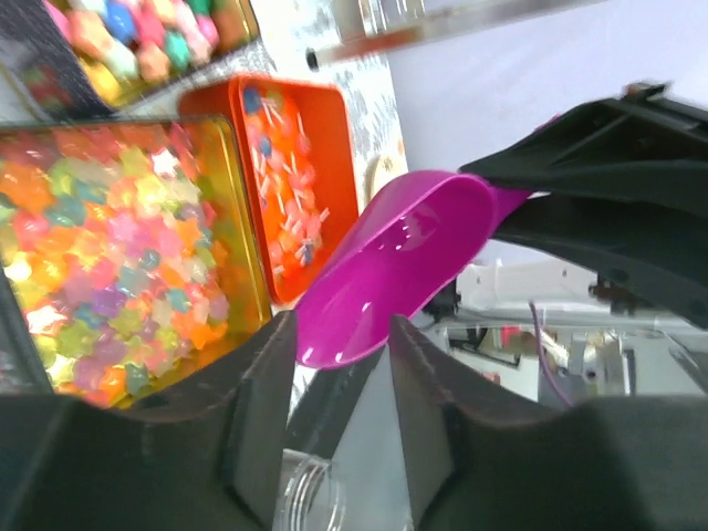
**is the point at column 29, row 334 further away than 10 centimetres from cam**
yes

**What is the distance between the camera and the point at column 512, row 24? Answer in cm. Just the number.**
69.9

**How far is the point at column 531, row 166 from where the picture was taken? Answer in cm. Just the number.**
20.5

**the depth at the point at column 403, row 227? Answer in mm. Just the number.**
215

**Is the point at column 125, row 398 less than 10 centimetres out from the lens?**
no

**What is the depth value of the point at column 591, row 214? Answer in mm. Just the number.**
219

